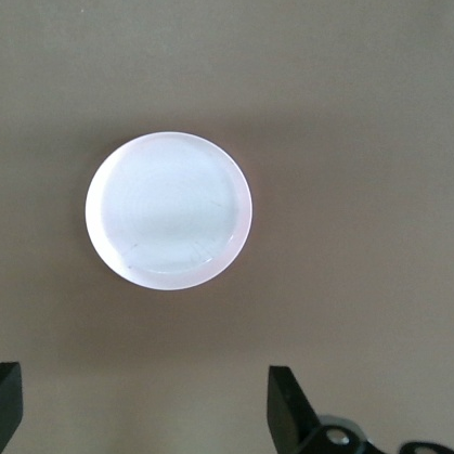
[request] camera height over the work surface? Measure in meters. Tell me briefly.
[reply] The camera is 0.463 metres above the work surface.
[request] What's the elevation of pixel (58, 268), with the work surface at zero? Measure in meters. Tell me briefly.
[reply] Measured up from the work surface, pixel (58, 268) is at 0.000 metres.
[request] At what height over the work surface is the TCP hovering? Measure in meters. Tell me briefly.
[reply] To bring its tips level with the work surface, the hand must descend 0.327 metres.
